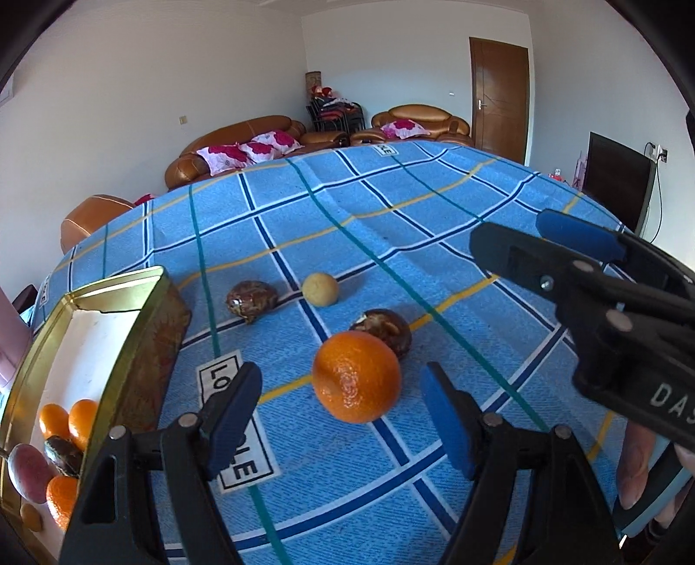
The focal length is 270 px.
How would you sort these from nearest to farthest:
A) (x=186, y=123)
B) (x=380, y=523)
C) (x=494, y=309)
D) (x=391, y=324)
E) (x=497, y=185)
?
1. (x=380, y=523)
2. (x=391, y=324)
3. (x=494, y=309)
4. (x=497, y=185)
5. (x=186, y=123)

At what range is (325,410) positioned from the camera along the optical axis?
14.2 cm

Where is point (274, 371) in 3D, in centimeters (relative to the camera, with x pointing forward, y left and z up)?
(16.3, 4.2, -4.8)

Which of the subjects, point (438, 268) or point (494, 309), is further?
point (438, 268)

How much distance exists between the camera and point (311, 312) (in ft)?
0.664

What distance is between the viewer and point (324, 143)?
2.794 meters

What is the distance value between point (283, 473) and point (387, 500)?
55 millimetres

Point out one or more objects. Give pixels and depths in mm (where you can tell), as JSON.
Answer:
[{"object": "small pale yellow ball-shaped fruit", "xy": [320, 289], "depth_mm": 193}, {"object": "gold rectangular tin", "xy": [143, 348], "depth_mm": 141}, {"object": "blue plaid tablecloth", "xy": [435, 209], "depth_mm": 304}, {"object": "dark brown mottled fruit", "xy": [387, 333]}, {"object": "orange", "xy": [356, 376], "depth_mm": 116}]

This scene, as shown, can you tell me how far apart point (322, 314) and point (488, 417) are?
0.145m

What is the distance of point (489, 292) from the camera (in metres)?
0.197

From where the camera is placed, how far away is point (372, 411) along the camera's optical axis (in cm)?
11.5

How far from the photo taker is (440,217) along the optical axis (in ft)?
0.954

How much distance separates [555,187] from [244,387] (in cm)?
42.2

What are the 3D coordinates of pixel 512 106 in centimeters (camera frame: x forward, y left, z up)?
(246.0, -248.3, 274.3)

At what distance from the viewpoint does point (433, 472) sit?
4.22 inches

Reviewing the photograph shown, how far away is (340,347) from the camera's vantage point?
0.409 feet

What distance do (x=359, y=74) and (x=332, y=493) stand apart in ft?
14.779

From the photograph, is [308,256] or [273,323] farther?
[308,256]
